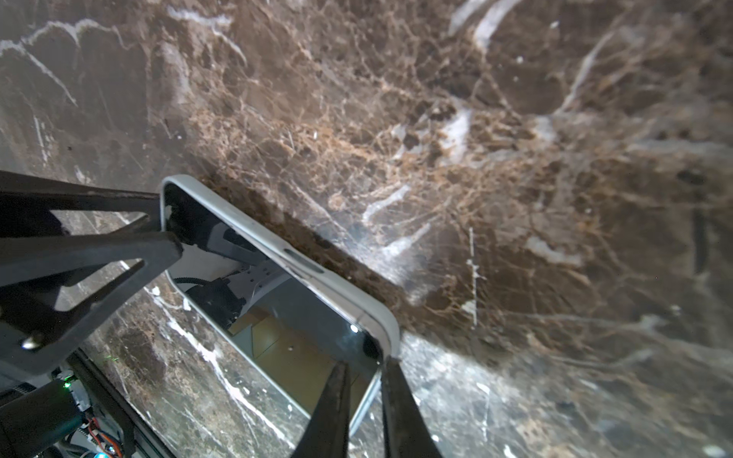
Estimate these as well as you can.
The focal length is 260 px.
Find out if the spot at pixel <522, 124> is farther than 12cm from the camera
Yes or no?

no

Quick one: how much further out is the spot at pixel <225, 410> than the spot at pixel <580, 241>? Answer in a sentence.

How much farther the spot at pixel <225, 410> is than the spot at pixel <580, 241> from the camera: 11.5cm.

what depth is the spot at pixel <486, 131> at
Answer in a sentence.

From the look of it, the spot at pixel <486, 131> is 8.2cm from the camera.

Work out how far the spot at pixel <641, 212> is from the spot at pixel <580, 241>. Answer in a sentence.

The Euclidean distance from the spot at pixel <641, 212> to the spot at pixel <580, 241> measures 1.5cm.

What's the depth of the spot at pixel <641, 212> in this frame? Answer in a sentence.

The camera is separated from the spot at pixel <641, 212> by 7.0cm.

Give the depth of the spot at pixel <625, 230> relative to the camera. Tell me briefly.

The depth of the spot at pixel <625, 230> is 7.2cm.

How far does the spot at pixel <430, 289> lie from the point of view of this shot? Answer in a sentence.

The z-distance from the camera to the spot at pixel <430, 289> is 10.1cm.

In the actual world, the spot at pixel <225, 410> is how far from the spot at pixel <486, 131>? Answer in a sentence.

distance from the spot at pixel <225, 410> to the spot at pixel <486, 131> is roughly 24.1cm

